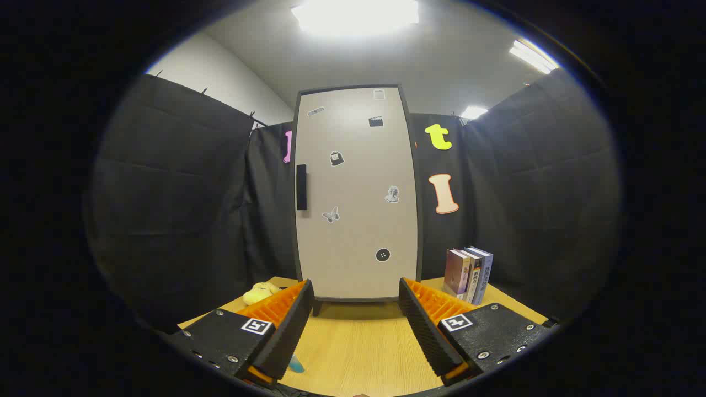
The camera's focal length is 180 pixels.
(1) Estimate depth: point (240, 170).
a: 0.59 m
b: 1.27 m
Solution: b: 1.27 m
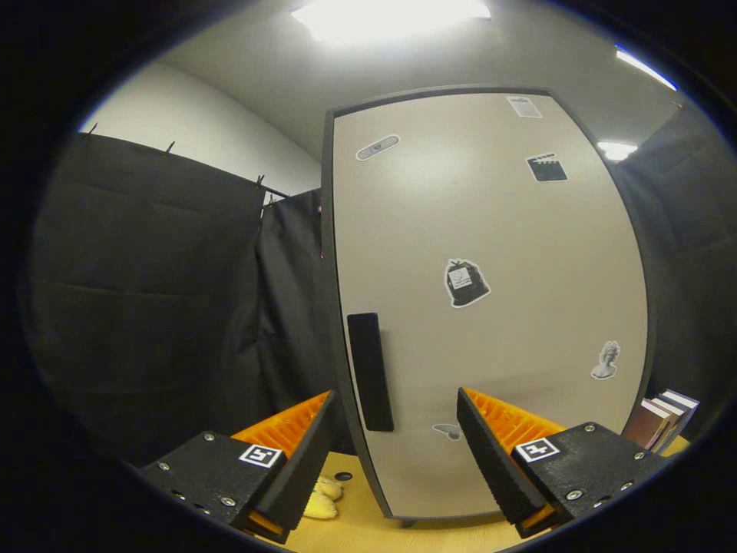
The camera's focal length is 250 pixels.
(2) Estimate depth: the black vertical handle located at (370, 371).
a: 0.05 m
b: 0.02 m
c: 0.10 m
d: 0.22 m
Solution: d: 0.22 m
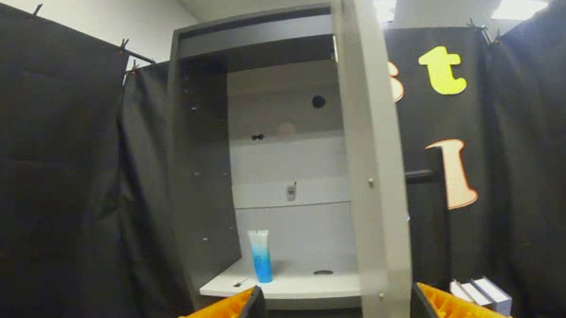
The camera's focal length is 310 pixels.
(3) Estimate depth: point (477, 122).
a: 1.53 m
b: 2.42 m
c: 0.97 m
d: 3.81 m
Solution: c: 0.97 m
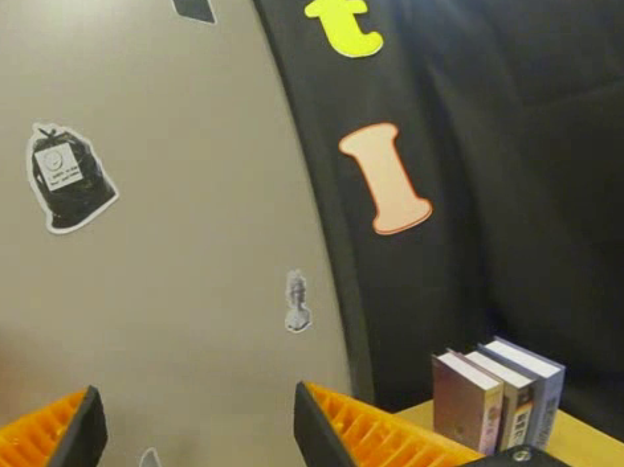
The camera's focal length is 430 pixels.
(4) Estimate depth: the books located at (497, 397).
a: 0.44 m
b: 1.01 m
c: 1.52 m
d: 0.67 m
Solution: a: 0.44 m
